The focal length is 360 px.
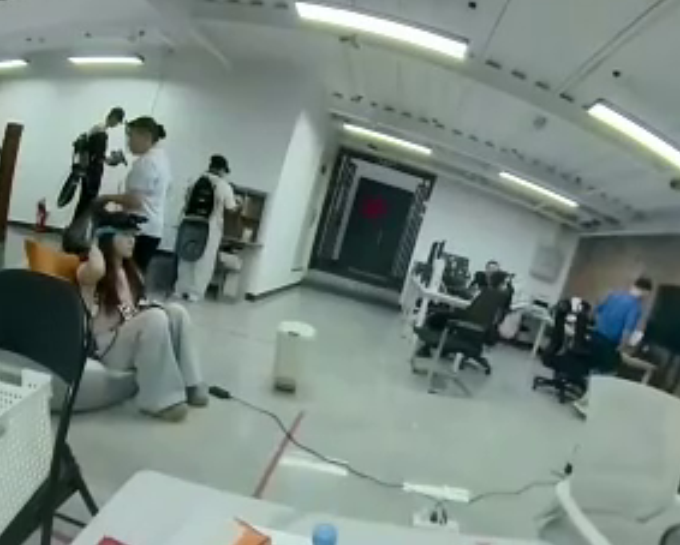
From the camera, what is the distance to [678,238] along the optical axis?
341.3 centimetres

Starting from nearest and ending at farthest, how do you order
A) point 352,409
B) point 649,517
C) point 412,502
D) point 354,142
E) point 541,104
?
point 649,517 → point 412,502 → point 352,409 → point 541,104 → point 354,142

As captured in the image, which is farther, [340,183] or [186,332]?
[340,183]

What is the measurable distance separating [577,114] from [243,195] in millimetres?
3630

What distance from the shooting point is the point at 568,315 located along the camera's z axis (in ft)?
11.670

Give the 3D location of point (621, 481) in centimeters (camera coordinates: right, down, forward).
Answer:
(76.0, 55.9, 68.0)

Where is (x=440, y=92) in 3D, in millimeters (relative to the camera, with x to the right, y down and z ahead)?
(999, -2065, 3995)

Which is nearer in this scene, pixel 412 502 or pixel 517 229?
pixel 412 502

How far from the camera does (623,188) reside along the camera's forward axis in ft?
13.198

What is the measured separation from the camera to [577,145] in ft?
11.960

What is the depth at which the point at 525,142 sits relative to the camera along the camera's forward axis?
4.309m

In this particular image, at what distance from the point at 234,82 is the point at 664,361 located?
5.958 meters

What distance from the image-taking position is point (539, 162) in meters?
4.663

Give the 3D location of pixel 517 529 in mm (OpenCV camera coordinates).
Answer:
(717, 1102, 1163)

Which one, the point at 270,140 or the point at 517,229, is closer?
the point at 270,140

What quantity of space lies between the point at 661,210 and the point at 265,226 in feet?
17.285

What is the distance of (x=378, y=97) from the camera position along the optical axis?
4796 mm

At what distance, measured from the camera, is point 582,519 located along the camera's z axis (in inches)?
22.12

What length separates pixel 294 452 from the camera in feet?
5.267

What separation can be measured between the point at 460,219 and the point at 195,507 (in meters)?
5.292

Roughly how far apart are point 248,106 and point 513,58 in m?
3.004

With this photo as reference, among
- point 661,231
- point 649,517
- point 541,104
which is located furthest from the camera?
point 661,231

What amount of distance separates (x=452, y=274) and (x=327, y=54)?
108.42 inches
